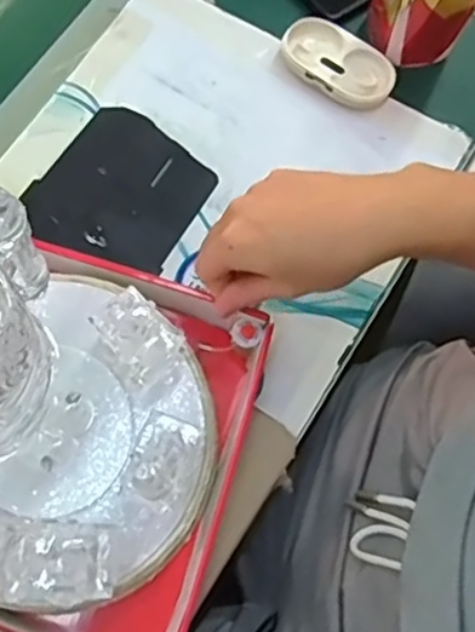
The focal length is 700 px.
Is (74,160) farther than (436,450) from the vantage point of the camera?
Yes

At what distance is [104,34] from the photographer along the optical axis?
1.921ft

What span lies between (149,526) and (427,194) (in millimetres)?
247

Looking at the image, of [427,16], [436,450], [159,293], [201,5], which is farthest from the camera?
[201,5]

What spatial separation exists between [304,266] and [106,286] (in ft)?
0.47

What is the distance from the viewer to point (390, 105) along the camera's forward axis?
1.911ft

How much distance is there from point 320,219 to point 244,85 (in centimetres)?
24.1

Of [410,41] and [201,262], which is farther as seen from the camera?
[410,41]

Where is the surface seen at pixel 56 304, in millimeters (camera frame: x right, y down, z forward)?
(-123, -8, 463)

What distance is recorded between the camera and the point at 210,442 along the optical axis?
449mm

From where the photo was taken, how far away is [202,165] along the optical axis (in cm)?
55.8

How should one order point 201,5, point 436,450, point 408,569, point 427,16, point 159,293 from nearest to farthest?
point 408,569 < point 436,450 < point 159,293 < point 427,16 < point 201,5

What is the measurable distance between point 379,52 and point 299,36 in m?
0.07

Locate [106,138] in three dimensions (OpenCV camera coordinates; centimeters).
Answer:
(-10.7, -14.5, 55.6)

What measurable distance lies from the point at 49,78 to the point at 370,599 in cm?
45.7

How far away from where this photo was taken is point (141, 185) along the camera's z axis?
548 mm

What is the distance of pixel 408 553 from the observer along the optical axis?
401 mm

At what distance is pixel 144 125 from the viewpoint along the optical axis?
0.56 meters

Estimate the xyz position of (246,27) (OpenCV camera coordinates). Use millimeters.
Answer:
(6, -247, 598)

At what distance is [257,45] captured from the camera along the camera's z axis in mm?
596

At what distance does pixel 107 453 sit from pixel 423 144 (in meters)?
0.35

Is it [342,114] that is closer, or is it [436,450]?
[436,450]

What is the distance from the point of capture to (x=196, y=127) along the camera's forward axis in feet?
1.86
